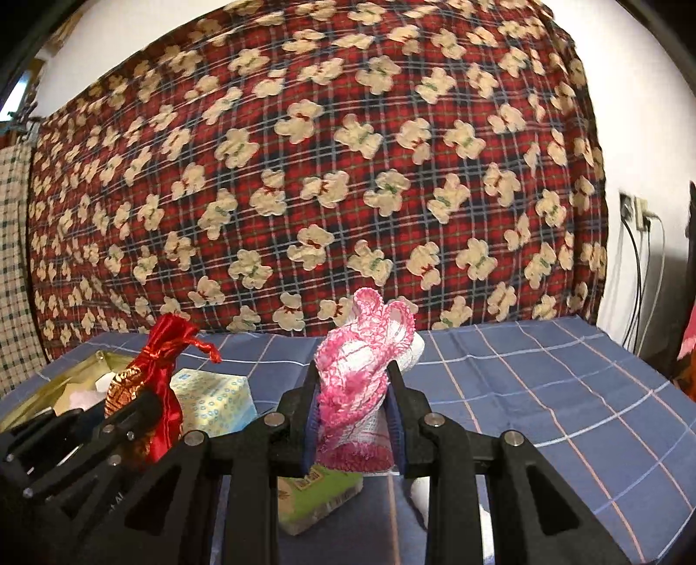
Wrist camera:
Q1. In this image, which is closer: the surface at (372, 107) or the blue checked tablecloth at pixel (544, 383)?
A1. blue checked tablecloth at pixel (544, 383)

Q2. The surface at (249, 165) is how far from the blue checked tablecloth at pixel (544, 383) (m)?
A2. 0.523

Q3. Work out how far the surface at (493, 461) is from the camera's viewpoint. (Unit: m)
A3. 0.063

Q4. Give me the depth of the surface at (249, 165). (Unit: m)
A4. 0.363

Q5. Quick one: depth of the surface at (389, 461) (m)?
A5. 0.105

